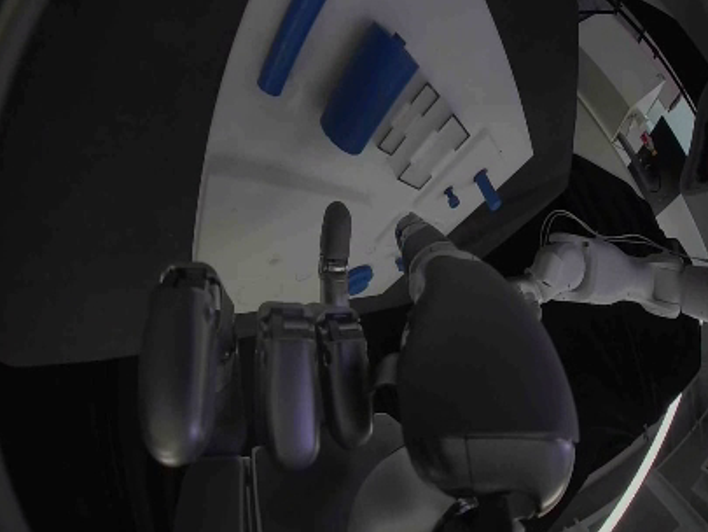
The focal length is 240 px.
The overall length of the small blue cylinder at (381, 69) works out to 6.0 centimeters.
